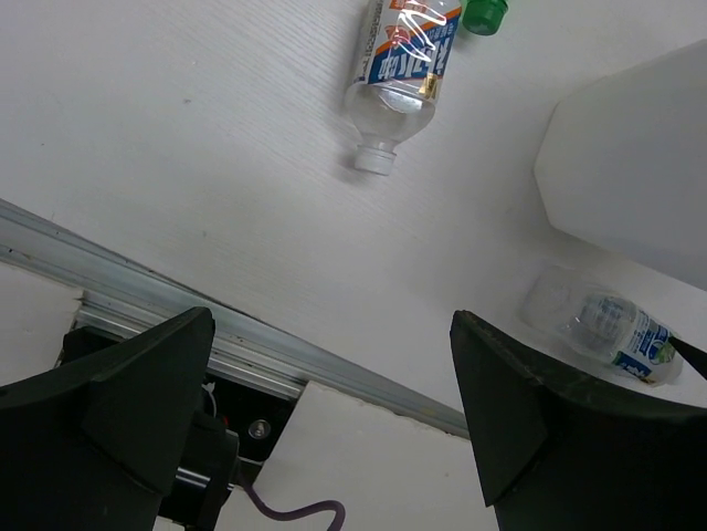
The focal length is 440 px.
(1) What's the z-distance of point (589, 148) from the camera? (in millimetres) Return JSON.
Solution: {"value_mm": 338}
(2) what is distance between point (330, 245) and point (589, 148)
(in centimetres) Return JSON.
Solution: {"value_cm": 22.3}
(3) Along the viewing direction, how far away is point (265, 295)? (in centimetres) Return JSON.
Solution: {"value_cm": 38.4}
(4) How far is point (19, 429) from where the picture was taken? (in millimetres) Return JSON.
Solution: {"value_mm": 64}
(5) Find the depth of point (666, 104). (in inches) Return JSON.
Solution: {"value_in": 10.7}
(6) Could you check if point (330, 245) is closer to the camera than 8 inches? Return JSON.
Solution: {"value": false}
